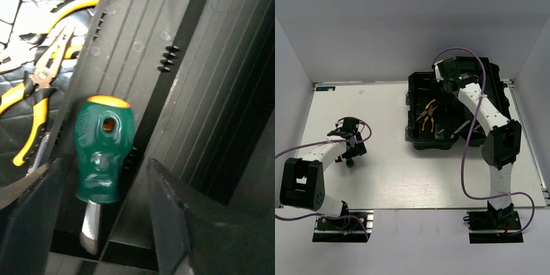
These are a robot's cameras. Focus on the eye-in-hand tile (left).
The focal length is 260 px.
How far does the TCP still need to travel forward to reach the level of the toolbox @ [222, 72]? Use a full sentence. Moving straight along its axis, the tool tip reaches the level of the toolbox @ [222, 72] after 0.064 m.
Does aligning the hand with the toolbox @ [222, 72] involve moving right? yes
